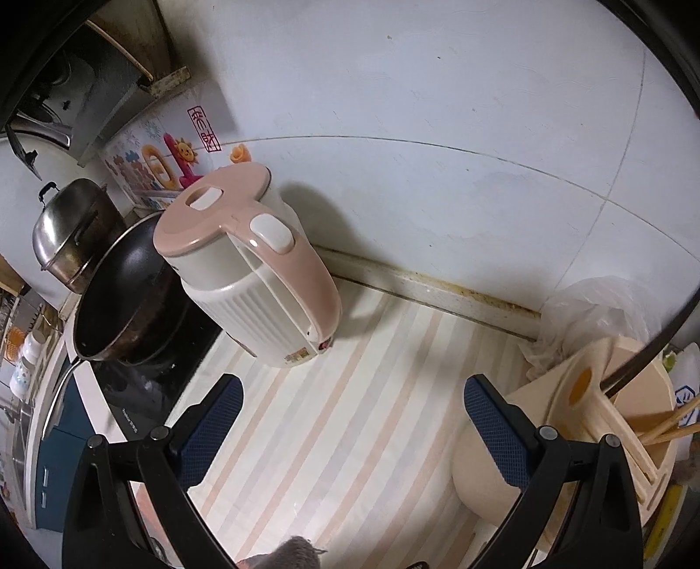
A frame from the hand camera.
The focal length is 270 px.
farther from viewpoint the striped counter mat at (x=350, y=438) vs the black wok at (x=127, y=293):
The black wok.
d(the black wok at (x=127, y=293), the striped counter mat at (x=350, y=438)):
48.5 centimeters.
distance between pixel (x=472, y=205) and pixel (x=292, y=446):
31.4 centimeters.
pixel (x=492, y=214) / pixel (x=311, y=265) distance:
15.7 centimeters.
